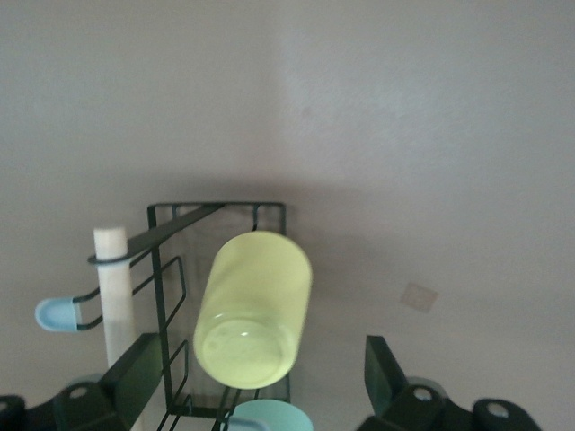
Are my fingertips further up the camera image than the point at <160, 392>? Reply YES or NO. YES
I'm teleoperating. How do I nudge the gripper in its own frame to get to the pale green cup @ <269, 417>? left by 0.5 centimetres, down by 12.0 centimetres, forward by 10.9 centimetres
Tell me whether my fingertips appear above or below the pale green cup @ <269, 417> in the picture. above
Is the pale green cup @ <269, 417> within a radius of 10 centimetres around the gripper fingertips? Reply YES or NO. NO
